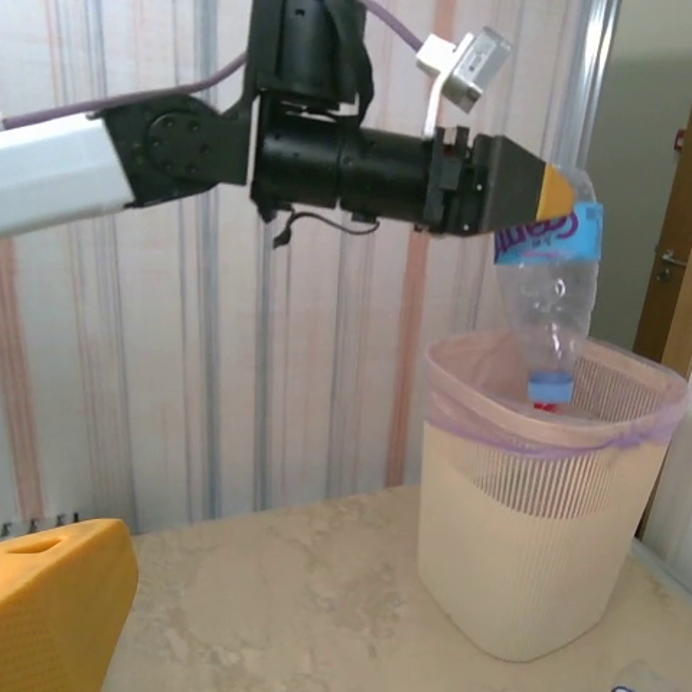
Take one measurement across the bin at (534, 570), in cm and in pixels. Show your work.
Physical span ≈ 24.2 cm
Edge pixels: (421, 485), (640, 513)
Span in the image = √((640 − 421)² + (513 − 485)²) = 221 px
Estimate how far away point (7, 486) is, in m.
0.720
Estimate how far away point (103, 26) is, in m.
0.600
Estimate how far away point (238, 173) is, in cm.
33.6
